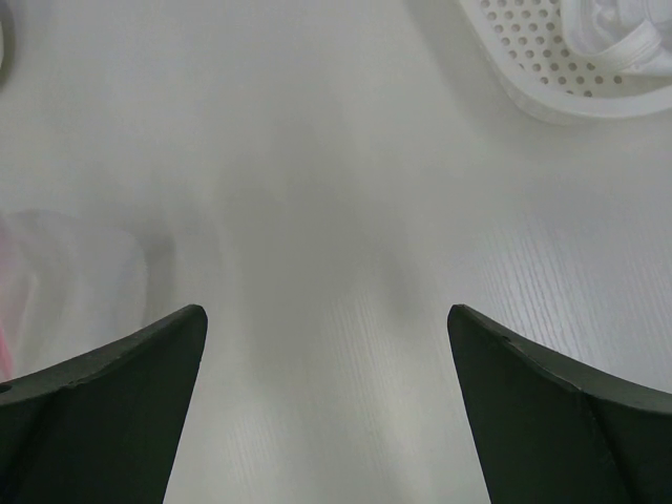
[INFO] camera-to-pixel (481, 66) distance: 32.1 centimeters.
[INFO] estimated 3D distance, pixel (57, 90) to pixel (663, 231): 56.6 centimeters.
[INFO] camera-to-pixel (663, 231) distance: 28.4 centimeters.
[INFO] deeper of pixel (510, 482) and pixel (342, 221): Pixel (342, 221).
